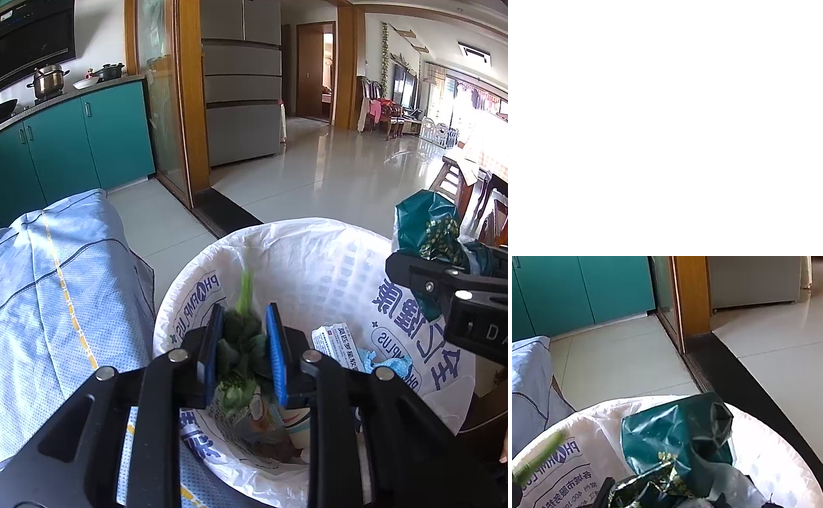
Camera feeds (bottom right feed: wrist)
So how far is pixel x=575, y=385 from the sliding door track @ x=690, y=365 in centimetres? No need to be exact. Answer in a sentence. Answer: Pixel x=575, y=385 and the sliding door track @ x=690, y=365 sit about 56 cm from each other.
So how far is pixel x=790, y=350 from pixel x=552, y=299 in centimetres? No need to be exact. Answer in a sentence. Answer: Pixel x=790, y=350 and pixel x=552, y=299 sit about 148 cm from each other.
So how far is pixel x=700, y=497 from pixel x=697, y=375 in centimetres? No need to be exact. Answer in a sentence. Answer: Pixel x=700, y=497 and pixel x=697, y=375 sit about 109 cm from each other.
